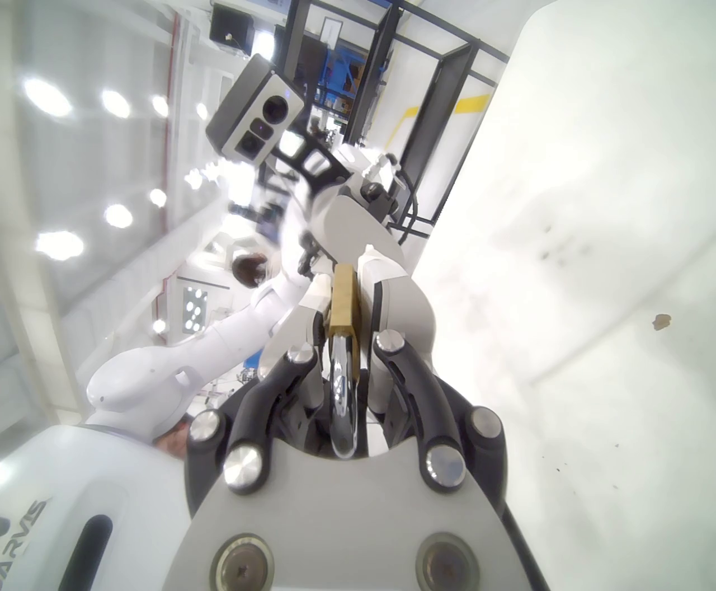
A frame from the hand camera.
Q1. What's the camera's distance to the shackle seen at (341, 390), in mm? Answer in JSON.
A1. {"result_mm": 93}

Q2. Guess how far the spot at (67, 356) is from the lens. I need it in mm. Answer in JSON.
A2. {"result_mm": 3157}

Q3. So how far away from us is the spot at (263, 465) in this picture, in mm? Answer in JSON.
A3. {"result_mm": 57}

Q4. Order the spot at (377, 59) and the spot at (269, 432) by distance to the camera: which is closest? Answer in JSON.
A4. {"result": "spot at (269, 432)"}

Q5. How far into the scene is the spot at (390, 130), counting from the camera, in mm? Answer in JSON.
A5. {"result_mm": 2681}

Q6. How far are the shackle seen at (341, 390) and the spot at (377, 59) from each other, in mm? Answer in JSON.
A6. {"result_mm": 1455}

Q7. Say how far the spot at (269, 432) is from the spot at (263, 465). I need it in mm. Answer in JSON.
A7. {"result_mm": 9}

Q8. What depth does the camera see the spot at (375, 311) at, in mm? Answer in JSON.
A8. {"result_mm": 110}

